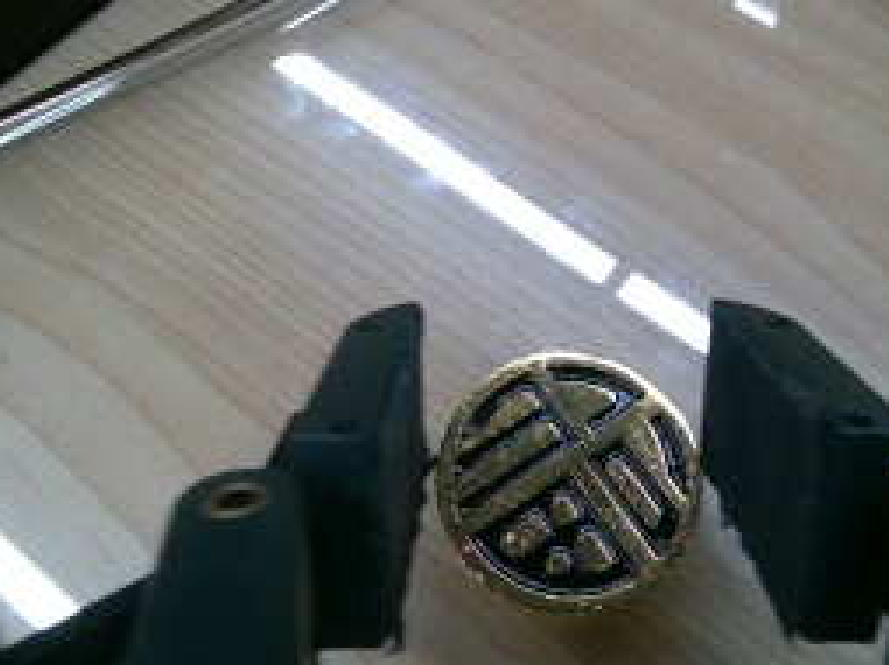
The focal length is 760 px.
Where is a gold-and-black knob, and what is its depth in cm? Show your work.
Location: (568, 477)
Edges: (435, 483), (698, 483)
Size in the image = 698 - 435 = 263 px
Physical size ≈ 3.0 cm
Distance = focal length * physical size / size in the image = 760 * 3.0 / 263 = 8.7 cm
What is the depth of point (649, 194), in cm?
14.6
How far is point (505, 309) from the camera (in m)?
0.136
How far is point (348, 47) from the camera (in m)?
0.165
